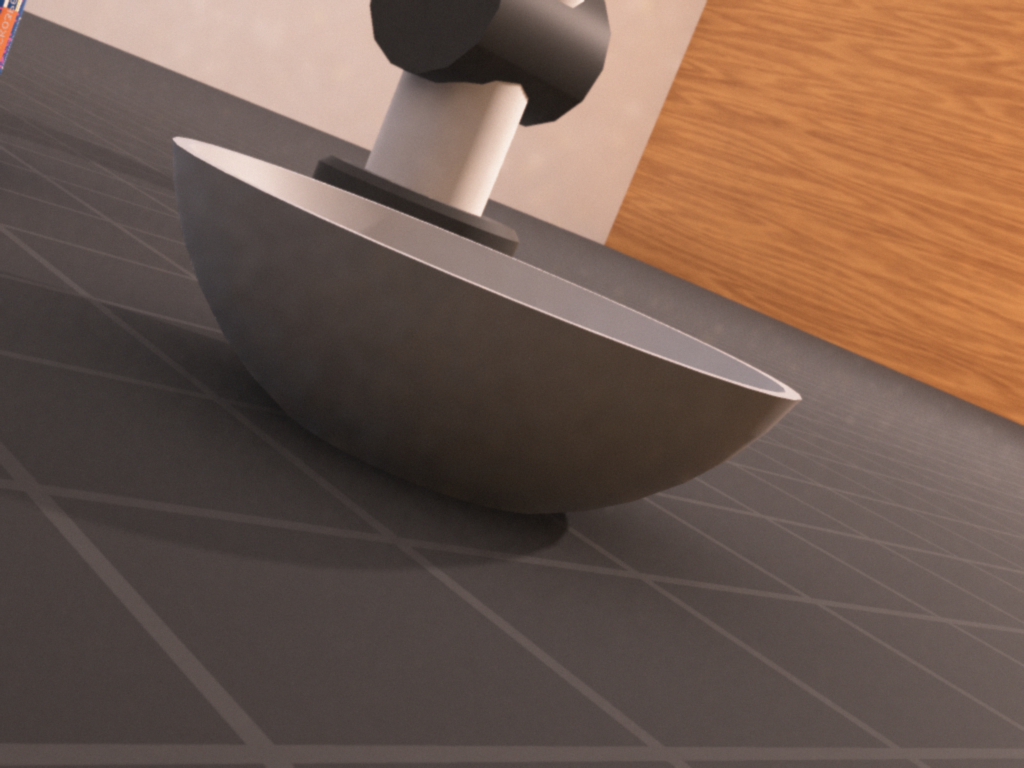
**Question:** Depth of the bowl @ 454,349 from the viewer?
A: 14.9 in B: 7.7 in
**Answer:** B

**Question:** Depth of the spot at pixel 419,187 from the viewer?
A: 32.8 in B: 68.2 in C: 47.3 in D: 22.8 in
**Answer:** D

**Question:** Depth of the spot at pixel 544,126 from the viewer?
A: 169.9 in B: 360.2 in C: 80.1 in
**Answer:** A

